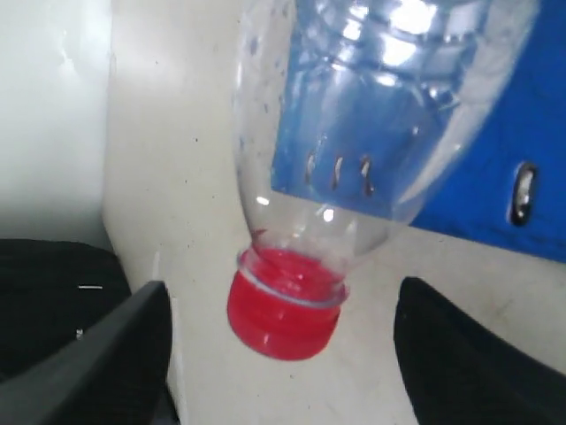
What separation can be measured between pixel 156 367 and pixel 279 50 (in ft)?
0.605

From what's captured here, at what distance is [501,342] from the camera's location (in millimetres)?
87

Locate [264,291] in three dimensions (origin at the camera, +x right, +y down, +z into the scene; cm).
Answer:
(-0.4, 2.5, 11.1)

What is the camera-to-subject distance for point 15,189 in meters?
0.778

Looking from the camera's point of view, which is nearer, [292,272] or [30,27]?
[292,272]

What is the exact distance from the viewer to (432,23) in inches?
5.05

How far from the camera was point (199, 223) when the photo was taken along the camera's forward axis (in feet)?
1.207

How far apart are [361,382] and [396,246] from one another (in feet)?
0.202

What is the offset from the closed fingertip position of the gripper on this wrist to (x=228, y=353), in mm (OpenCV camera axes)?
(-37, 79, 186)

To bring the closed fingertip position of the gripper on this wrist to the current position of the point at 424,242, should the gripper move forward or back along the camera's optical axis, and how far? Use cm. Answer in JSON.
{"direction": "forward", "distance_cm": 3.4}

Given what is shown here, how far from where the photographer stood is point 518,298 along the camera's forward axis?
4.90 inches

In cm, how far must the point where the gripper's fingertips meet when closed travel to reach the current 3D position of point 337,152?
6.8

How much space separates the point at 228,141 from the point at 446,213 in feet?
0.705

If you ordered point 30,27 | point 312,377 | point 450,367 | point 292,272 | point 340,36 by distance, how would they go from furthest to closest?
point 30,27 → point 312,377 → point 340,36 → point 292,272 → point 450,367

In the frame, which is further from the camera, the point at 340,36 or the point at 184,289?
the point at 184,289

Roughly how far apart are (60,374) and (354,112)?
12.0cm

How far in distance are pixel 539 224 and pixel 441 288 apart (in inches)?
2.16

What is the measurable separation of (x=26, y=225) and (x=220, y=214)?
636mm

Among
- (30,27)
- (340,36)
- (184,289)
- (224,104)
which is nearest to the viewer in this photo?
(340,36)

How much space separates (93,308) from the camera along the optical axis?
0.565m

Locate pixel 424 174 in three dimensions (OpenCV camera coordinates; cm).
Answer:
(4.2, -0.6, 12.8)

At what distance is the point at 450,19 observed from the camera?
0.404 ft

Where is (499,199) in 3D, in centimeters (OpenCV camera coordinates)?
(5.3, 0.1, 10.8)

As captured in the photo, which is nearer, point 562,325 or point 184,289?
point 562,325

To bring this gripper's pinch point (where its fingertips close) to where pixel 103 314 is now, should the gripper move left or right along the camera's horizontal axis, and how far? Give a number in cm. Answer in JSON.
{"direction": "left", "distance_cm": 3.8}

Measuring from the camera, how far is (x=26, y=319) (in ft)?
1.717

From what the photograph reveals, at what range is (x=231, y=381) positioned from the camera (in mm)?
302
